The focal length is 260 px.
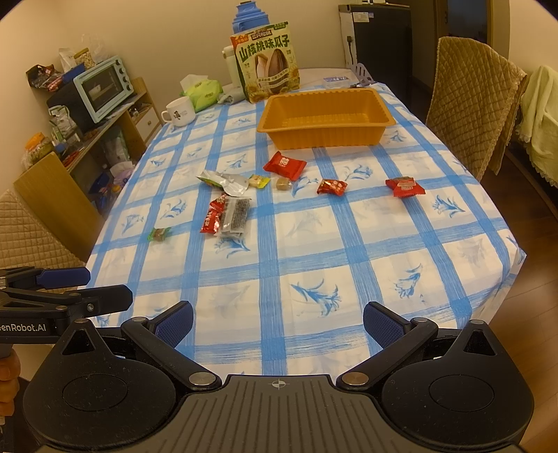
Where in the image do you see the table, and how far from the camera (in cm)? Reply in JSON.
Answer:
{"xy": [349, 251], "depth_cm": 35.1}

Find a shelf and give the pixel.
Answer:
[105, 136]

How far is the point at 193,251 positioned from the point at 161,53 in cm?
145.4

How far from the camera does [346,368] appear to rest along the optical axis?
0.256 meters

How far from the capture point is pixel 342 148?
507 millimetres

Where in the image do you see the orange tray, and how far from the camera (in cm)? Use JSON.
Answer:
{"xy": [380, 115], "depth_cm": 49.3}

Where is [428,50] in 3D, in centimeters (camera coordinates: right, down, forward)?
(167.2, -214.4, 196.4)

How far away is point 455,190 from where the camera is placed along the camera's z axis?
381 millimetres

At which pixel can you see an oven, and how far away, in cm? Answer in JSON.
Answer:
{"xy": [103, 87], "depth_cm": 102.4}

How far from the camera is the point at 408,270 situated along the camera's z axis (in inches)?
12.31

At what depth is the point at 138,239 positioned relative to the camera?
0.455 m

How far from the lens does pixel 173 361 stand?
2.48 inches

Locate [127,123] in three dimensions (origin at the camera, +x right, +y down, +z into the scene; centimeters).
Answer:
(-84.6, -65.8, 116.7)

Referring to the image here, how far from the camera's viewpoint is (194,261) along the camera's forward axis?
390 mm

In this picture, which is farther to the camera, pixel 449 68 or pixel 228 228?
pixel 449 68

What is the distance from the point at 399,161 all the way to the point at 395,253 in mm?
221

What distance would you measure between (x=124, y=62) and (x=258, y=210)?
1.559 m

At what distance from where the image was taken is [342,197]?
16.43 inches

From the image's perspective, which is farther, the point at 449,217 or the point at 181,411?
the point at 449,217

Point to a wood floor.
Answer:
(530, 279)

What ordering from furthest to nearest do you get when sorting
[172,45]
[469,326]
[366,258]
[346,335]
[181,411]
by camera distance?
[172,45] → [366,258] → [346,335] → [469,326] → [181,411]

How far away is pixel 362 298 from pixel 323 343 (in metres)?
0.073
